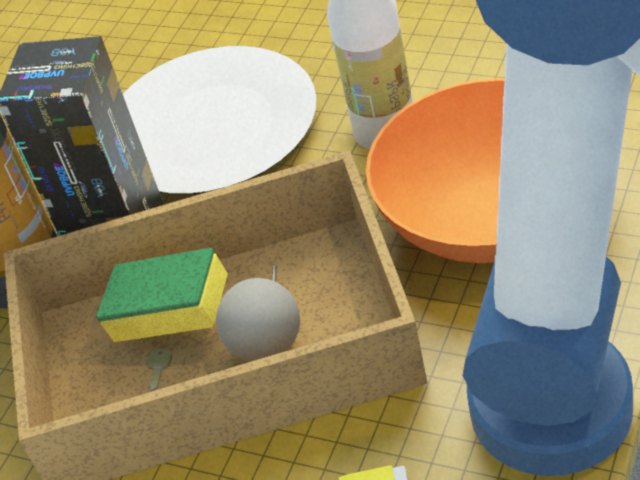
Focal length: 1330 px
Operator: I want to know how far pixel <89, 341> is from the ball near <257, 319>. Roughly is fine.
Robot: 18 cm.
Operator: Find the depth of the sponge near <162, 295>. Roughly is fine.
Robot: 105 cm.
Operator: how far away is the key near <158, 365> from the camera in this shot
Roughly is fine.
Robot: 108 cm.
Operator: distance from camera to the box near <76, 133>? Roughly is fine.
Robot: 106 cm.
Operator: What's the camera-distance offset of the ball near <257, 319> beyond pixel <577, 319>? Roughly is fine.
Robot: 16 cm.
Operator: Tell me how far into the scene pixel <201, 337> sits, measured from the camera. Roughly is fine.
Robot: 110 cm.
